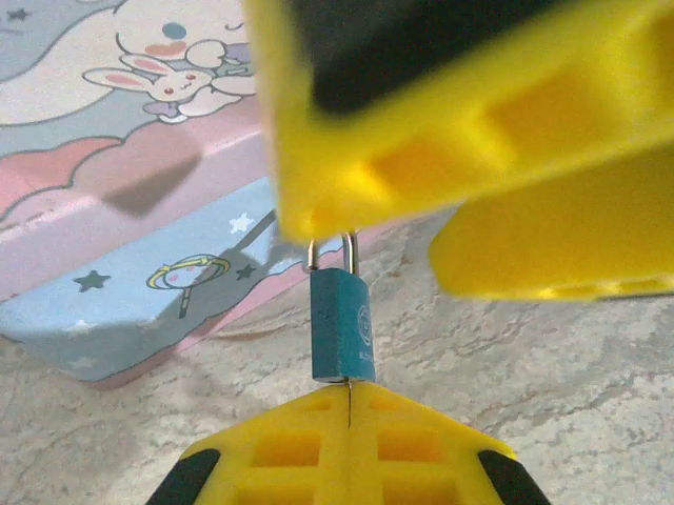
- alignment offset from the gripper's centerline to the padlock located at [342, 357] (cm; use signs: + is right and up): 0.0, 1.4
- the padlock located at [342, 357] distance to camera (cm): 8.7
